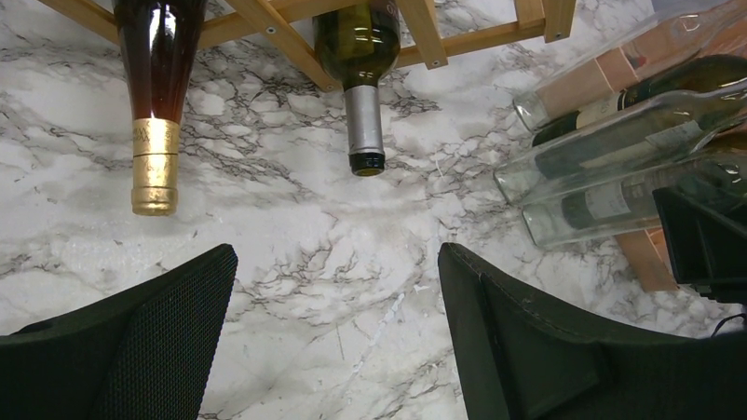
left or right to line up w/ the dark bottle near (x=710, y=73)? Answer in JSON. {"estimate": "right"}
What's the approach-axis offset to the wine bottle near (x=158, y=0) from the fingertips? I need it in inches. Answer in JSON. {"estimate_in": 7.6}
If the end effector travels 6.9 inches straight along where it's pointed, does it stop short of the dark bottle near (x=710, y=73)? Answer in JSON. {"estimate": true}
